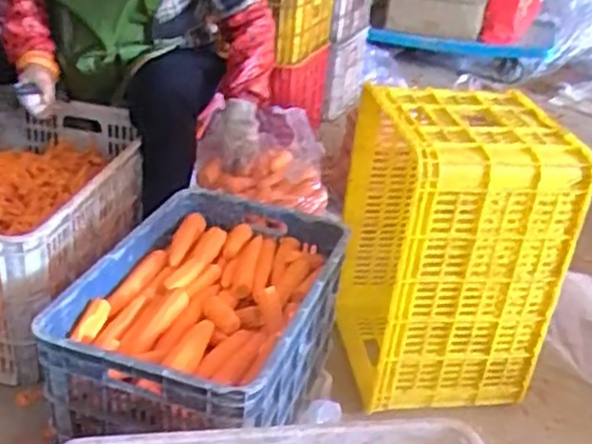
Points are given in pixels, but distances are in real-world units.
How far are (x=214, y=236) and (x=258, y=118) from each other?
1.237ft

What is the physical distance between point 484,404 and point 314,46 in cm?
138.0

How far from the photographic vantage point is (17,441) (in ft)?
3.92

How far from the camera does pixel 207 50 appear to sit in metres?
1.76

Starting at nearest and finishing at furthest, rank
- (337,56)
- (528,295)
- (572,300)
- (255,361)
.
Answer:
1. (255,361)
2. (528,295)
3. (572,300)
4. (337,56)

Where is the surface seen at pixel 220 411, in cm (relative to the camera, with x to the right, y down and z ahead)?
(-10.3, 25.8, 99.9)

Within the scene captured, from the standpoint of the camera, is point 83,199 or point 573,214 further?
point 83,199

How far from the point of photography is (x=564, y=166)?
116.1 centimetres

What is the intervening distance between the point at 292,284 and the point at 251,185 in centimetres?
42.8

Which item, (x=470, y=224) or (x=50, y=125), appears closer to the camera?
(x=470, y=224)

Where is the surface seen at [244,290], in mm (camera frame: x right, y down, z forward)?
(-89, 117, 1262)

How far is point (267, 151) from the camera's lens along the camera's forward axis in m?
1.66

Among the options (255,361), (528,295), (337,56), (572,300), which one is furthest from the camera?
(337,56)

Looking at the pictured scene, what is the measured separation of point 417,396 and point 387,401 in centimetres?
5.5

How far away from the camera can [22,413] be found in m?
1.25

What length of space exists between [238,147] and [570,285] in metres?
0.81

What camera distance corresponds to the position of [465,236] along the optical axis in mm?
1175

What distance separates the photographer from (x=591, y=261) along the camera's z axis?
78.24 inches

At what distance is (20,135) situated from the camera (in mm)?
1776

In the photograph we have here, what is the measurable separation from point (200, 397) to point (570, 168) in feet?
2.19

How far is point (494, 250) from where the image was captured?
1201mm

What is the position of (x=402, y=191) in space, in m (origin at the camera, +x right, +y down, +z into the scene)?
(0.216, -0.063, 1.492)
